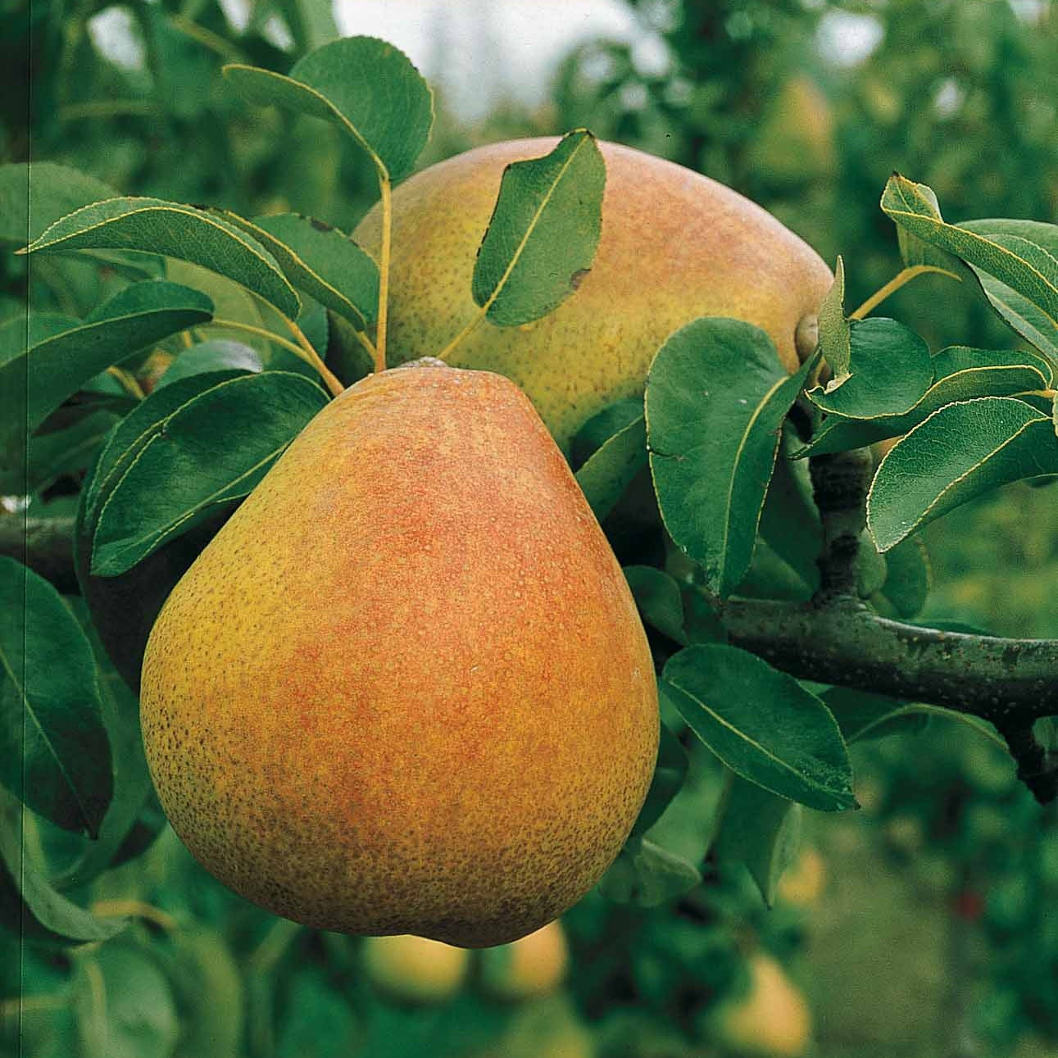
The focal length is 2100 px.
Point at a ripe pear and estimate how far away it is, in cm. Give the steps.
Pixel: (404, 675)
Edge pixels: (379, 933), (438, 362)
Apparent size = √((438 - 379)² + (933 - 362)²) = 574 px
Physical size ≈ 9.2 cm
Depth = focal length · physical size / apparent size = 2100 · 9.2 / 574 = 33.7 cm
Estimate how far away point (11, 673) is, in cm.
41.0
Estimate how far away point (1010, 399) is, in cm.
35.0
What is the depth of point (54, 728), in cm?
39.9
